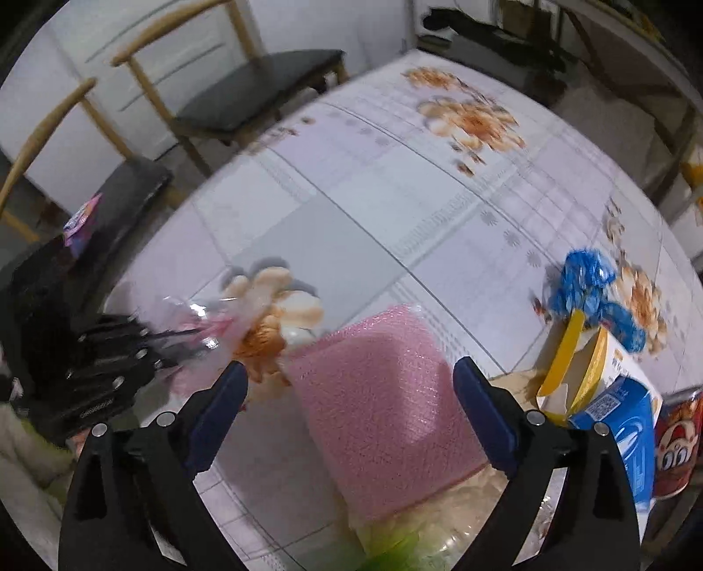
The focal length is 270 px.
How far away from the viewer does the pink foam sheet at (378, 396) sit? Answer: Approximately 5.0 inches.
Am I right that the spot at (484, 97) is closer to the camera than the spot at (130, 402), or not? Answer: No.
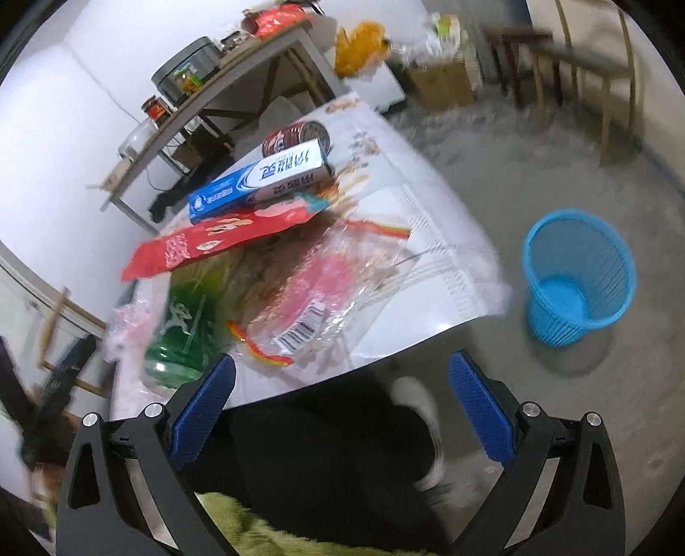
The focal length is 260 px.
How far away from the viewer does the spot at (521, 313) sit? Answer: Approximately 20.7 inches.
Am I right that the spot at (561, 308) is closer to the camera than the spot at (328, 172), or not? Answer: No.
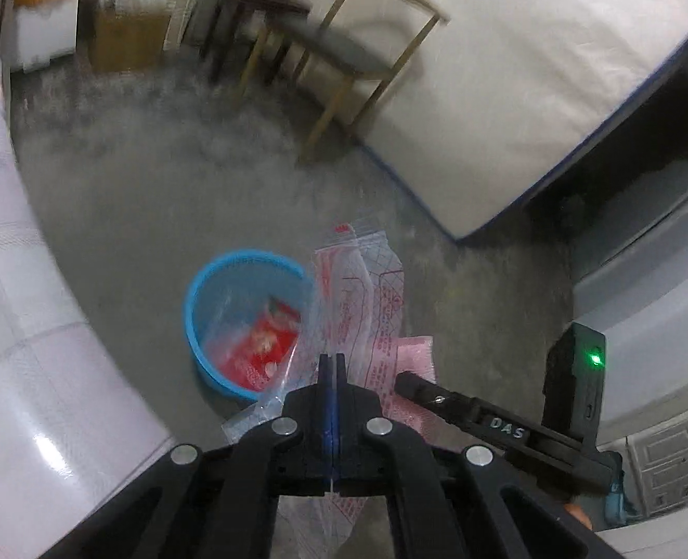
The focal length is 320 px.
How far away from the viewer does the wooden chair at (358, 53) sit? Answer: Approximately 33.3 inches.
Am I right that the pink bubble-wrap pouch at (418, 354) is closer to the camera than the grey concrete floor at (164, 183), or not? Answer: Yes.
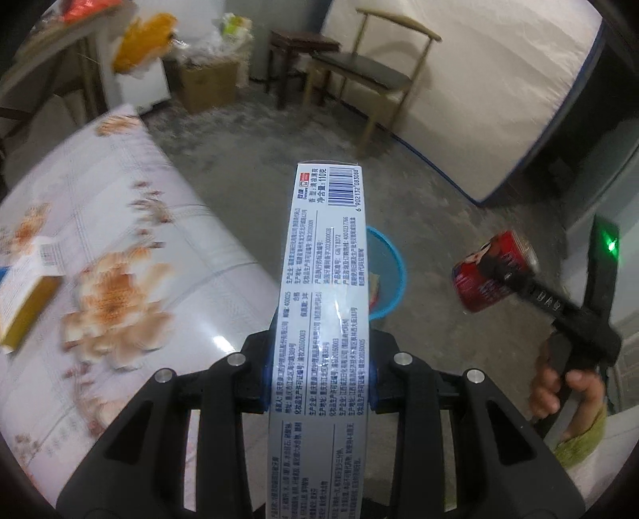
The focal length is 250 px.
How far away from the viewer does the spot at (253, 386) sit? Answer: Approximately 2.7 inches.
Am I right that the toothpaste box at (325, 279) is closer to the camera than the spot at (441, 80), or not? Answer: Yes.
